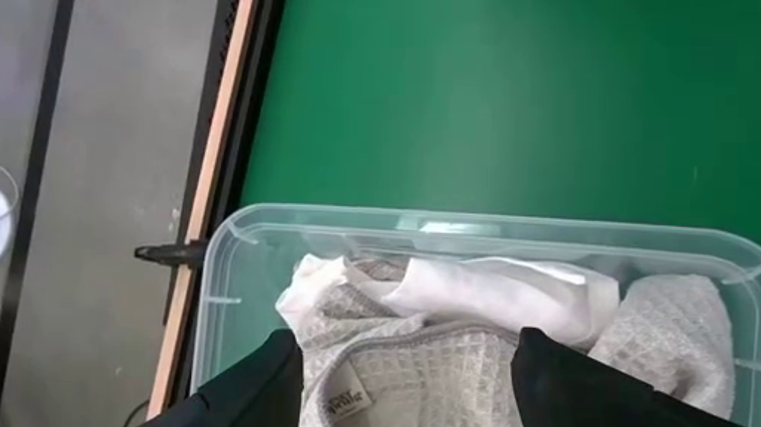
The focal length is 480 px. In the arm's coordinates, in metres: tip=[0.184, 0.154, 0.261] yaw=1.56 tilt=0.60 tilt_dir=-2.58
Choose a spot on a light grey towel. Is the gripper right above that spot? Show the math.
Light grey towel: pixel (432, 401)
Where the gripper would land: (475, 348)
Offset right in the image ≈ -0.022 m
Offset up in the image ≈ -0.024 m
Image right, in the arm's axes = (cos(yaw), sin(yaw)) = (cos(1.56), sin(1.56)) = (0.011, 1.000)
Image up, in the arm's axes = (-sin(yaw), cos(yaw)) = (-1.000, 0.011)
Move = offset right × image right + offset up × image up = -0.022 × (0.011, 1.000) + (-0.024) × (-1.000, 0.011) = (0.024, -0.022) m
New position = tip + move = (0.184, 0.154) + (0.024, -0.022) = (0.208, 0.132) m
Distance to move = √(0.024² + (-0.022)²) = 0.033 m
Lined up (within 0.02 m)? 0.033 ≥ 0.02, so no
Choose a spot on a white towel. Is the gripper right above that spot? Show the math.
White towel: pixel (506, 289)
Where the gripper would land: (475, 348)
Offset right in the image ≈ 0.014 m
Offset up in the image ≈ 0.027 m
Image right, in the arm's axes = (cos(yaw), sin(yaw)) = (cos(1.56), sin(1.56)) = (0.011, 1.000)
Image up, in the arm's axes = (-sin(yaw), cos(yaw)) = (-1.000, 0.011)
Move = offset right × image right + offset up × image up = 0.014 × (0.011, 1.000) + 0.027 × (-1.000, 0.011) = (-0.027, 0.014) m
New position = tip + move = (0.184, 0.154) + (-0.027, 0.014) = (0.157, 0.168) m
Distance to move = √((-0.027)² + 0.014²) = 0.030 m
Lined up (within 0.02 m)? 0.030 ≥ 0.02, so no
